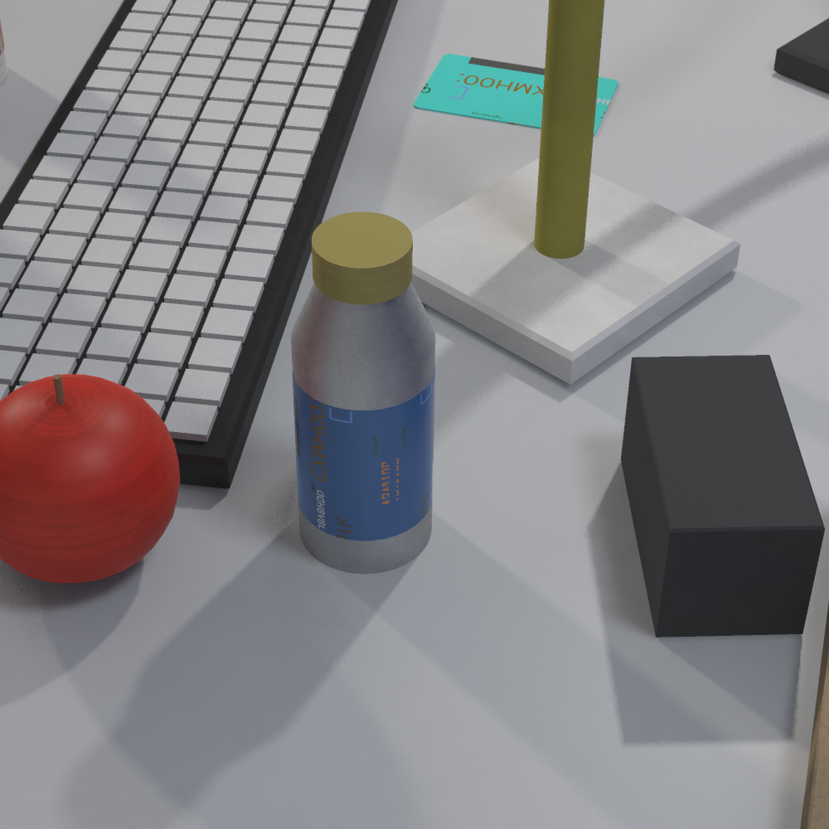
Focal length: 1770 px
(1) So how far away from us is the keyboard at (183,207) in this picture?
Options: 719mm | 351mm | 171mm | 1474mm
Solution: 719mm
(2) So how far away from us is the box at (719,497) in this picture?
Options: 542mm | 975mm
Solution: 542mm
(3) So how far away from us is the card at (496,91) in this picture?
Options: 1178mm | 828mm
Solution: 828mm
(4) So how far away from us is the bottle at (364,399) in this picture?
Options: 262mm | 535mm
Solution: 535mm
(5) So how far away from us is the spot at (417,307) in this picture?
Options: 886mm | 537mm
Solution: 537mm
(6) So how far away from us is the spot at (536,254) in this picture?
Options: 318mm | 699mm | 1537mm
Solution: 699mm
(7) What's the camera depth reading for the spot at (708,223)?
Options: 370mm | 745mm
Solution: 745mm
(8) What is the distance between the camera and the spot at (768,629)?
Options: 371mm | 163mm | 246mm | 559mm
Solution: 559mm
